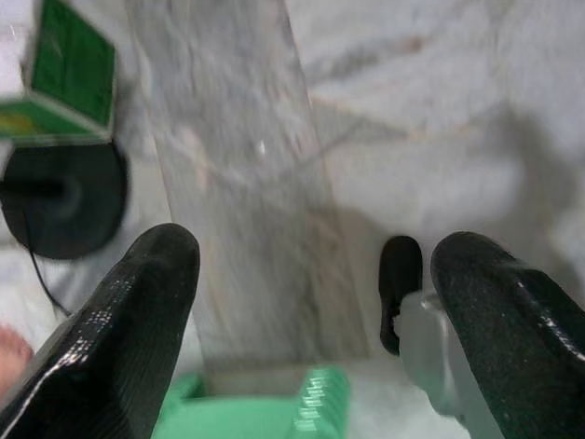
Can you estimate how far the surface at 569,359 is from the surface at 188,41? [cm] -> ~82 centimeters
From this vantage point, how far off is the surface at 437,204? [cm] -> Looks like 65 centimeters.
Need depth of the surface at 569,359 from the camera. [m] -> 0.06 meters or so.
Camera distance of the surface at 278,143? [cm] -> Roughly 71 centimeters from the viewpoint.
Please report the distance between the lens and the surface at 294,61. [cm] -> Roughly 70 centimeters from the viewpoint.
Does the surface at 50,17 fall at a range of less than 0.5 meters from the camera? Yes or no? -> no
